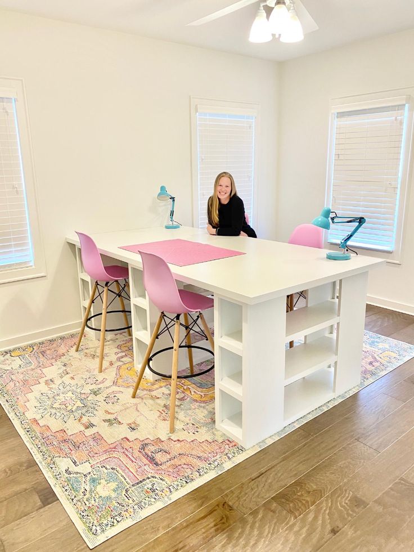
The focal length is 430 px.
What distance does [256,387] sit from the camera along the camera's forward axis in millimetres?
2146

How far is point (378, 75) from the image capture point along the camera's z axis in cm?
391

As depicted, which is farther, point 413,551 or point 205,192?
point 205,192

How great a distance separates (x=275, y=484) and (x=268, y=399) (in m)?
0.41

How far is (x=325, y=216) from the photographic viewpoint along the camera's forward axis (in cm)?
253

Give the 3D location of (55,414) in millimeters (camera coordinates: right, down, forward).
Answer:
(-880, 807, 2506)

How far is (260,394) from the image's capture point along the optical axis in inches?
85.5

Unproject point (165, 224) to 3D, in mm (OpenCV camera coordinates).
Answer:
(-405, -495, 4156)

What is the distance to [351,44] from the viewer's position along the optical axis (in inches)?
158

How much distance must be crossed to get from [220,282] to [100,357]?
126cm

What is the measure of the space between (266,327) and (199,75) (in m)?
2.94

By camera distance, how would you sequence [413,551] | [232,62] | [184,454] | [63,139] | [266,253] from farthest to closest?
[232,62] > [63,139] > [266,253] > [184,454] > [413,551]

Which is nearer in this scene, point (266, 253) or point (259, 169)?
point (266, 253)

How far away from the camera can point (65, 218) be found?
3551mm

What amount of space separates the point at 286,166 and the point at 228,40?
1568 mm

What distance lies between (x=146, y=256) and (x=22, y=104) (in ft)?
5.91

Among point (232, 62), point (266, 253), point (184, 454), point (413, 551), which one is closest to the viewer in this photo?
point (413, 551)

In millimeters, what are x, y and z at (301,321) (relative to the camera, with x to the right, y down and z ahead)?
(540, 256, 2449)

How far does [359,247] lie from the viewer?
4305mm

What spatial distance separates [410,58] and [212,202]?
208 centimetres

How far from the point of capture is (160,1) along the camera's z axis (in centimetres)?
288

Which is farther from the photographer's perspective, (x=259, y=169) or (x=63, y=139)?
(x=259, y=169)

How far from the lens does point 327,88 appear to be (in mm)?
4340
